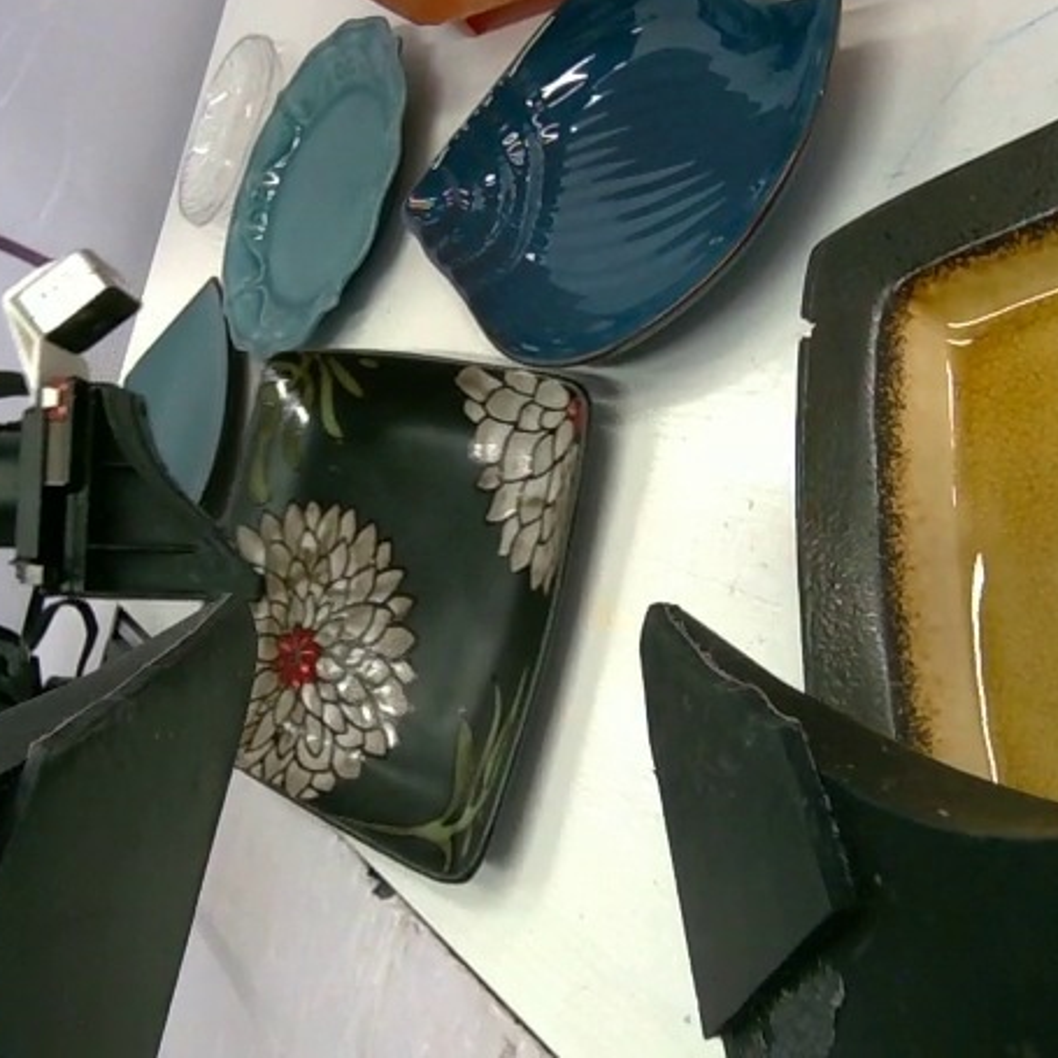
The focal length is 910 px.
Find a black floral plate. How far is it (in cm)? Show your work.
Position in the image: (405, 494)
Edge pixels: (337, 824), (432, 361)
Size in pixels = sqrt((432 - 337)**2 + (824 - 361)**2) = 473 px
Physical size ~ 19.9 cm
Distance = focal length * physical size / size in pixels = 910 * 19.9 / 473 = 38.3 cm
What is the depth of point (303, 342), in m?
0.501
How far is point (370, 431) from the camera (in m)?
0.427
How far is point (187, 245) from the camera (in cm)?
74.5
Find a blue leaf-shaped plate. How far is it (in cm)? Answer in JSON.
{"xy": [622, 161], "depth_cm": 34.5}
